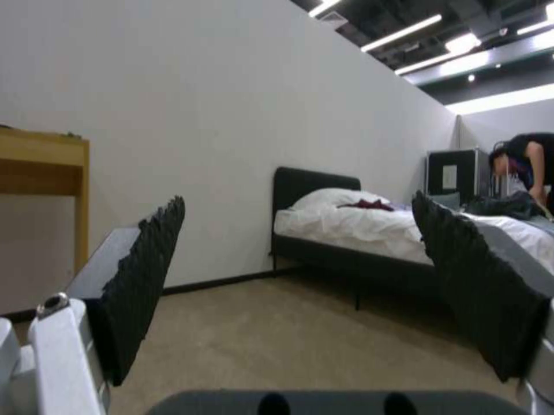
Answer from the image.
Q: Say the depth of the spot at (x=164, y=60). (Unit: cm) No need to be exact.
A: 209 centimeters
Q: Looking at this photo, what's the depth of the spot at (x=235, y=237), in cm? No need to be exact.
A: 251 centimeters
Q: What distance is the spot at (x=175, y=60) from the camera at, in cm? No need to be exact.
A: 214 centimeters
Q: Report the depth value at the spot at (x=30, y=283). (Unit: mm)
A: 1643 millimeters
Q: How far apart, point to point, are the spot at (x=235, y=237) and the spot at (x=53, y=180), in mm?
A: 1324 millimeters
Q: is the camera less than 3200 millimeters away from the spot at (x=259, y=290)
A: yes
